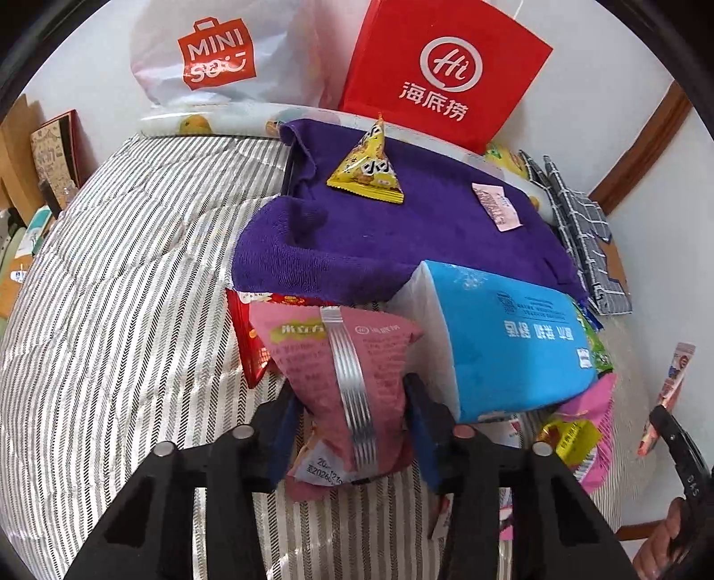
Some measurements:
How much further from the lens than the red packet located at (246, 339) is the small pink sachet located at (496, 208)?
Just about 15.3cm.

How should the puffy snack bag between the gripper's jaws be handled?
Grip gently without crushing it

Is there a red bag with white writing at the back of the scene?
Yes, a red bag with white writing stands at the back.

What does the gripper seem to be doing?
Picking up a snack packet

